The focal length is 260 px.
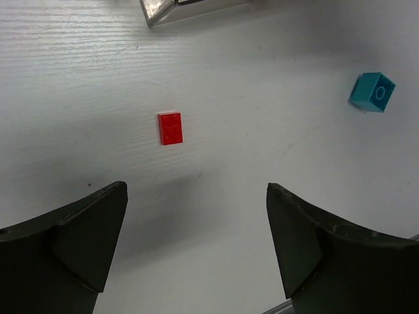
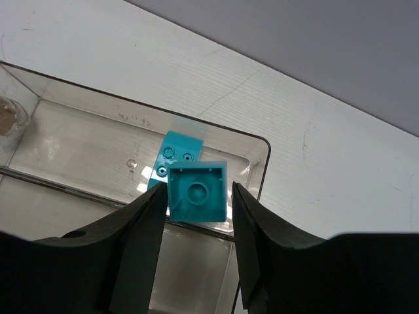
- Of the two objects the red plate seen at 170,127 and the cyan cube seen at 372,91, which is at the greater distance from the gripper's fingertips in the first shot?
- the cyan cube
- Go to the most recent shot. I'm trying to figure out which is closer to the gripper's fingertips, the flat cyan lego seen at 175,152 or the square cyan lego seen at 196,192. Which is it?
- the square cyan lego
